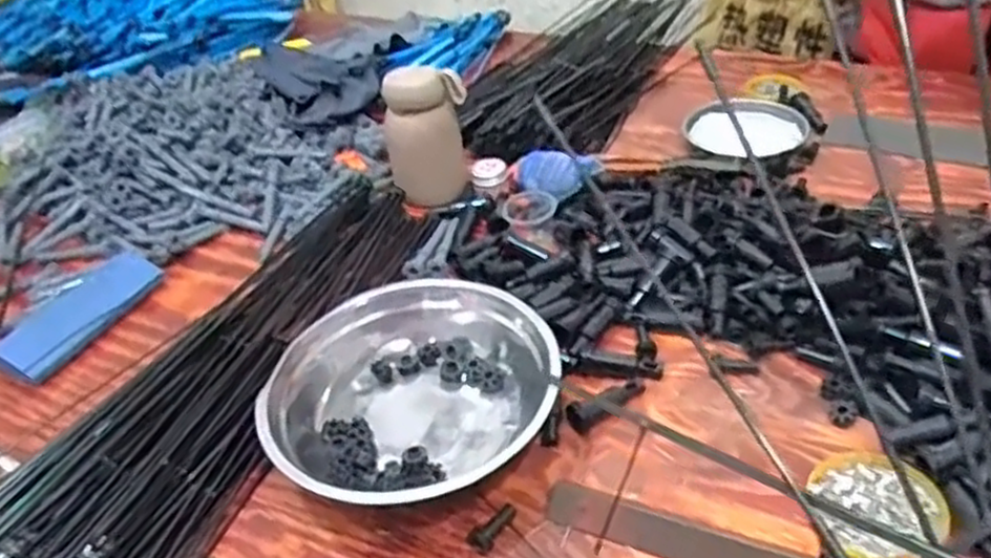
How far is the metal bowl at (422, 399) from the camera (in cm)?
60.7
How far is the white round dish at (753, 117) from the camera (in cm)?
93.8
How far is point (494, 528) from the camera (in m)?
0.544
